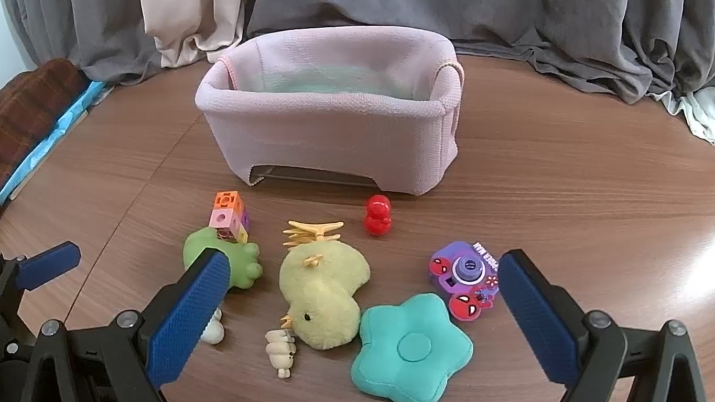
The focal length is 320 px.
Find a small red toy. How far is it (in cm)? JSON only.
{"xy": [377, 221], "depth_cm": 25.7}
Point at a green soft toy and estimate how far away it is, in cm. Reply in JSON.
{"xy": [246, 271], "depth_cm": 21.9}
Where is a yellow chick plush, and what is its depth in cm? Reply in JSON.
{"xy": [322, 275], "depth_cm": 19.3}
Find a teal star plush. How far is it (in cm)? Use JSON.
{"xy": [412, 346], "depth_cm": 17.2}
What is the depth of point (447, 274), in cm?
21.6
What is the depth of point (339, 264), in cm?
20.5
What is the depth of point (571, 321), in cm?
6.3
